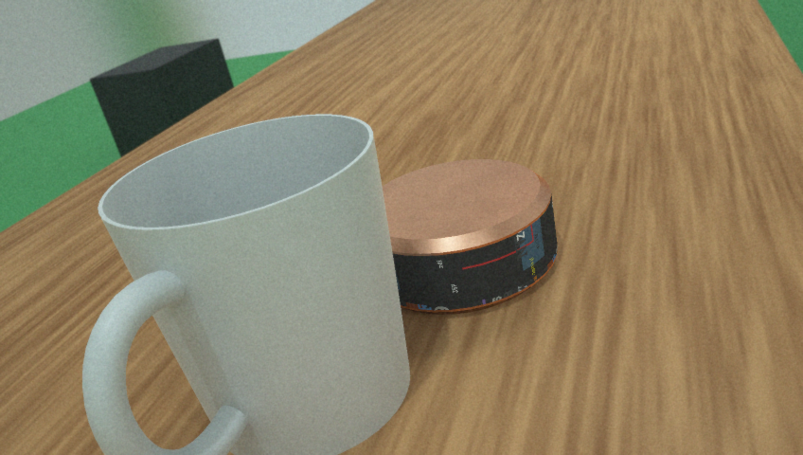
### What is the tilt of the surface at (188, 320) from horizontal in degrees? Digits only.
86

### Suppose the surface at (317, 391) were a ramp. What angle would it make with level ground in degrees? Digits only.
86

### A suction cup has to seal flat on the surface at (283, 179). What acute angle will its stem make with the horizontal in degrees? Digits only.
4

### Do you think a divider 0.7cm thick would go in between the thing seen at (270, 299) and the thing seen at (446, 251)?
Yes

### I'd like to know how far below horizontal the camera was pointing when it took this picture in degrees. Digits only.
26

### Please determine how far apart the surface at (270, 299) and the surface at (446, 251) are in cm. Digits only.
9.0

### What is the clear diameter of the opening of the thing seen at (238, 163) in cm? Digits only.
8.3

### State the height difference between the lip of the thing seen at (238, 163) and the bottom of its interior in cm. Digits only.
8.8

